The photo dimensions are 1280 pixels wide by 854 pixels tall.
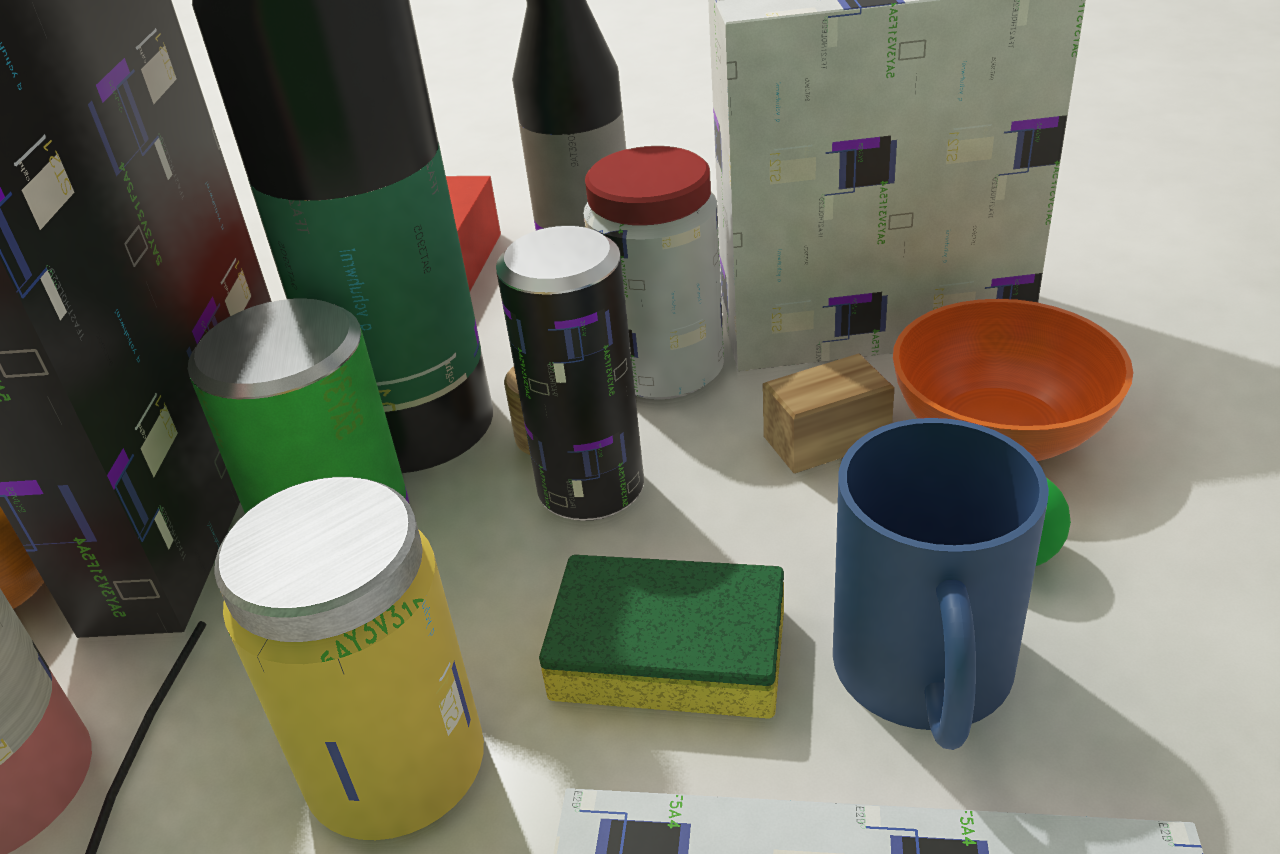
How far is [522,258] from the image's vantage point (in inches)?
18.51

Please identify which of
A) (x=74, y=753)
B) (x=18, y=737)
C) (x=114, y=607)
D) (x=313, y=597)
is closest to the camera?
(x=313, y=597)

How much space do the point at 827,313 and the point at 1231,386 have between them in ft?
0.688

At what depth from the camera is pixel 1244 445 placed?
54.0cm

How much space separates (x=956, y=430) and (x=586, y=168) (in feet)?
0.968

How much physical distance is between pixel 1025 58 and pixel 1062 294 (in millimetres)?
175

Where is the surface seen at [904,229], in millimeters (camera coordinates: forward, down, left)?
(577, -102, -137)

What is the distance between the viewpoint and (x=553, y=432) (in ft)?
1.645

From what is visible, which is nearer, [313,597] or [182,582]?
[313,597]

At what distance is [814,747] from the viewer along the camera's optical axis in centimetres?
42.6

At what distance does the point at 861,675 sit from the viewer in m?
0.429

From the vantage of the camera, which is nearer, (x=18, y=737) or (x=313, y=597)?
(x=313, y=597)

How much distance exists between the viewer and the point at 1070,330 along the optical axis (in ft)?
1.859

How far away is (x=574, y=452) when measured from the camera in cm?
50.6

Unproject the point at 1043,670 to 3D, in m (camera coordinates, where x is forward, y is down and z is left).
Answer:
(0.445, 0.097, -0.161)

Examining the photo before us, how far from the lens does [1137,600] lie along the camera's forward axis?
1.540 feet

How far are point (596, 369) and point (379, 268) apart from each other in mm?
113
